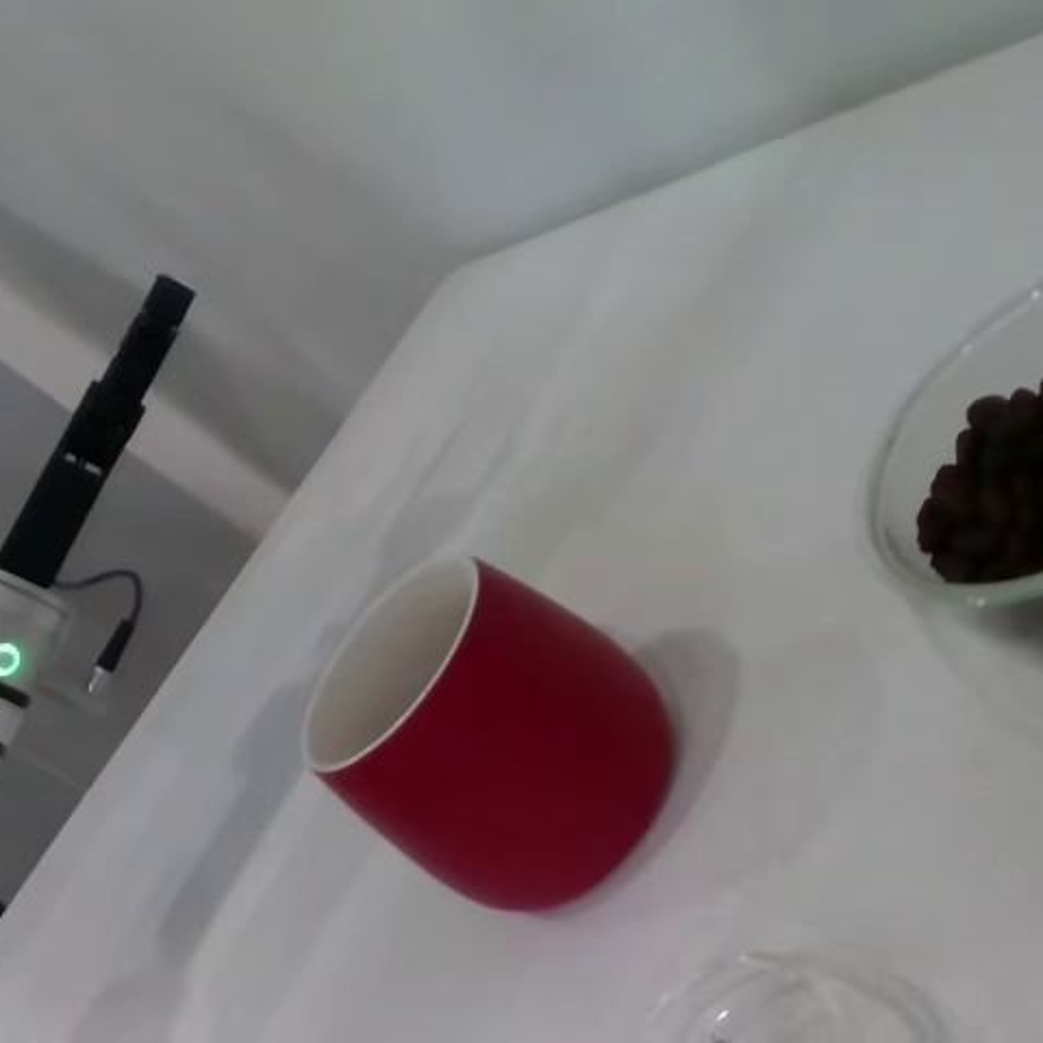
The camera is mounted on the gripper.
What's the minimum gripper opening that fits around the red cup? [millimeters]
104mm.
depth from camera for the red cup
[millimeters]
343mm.
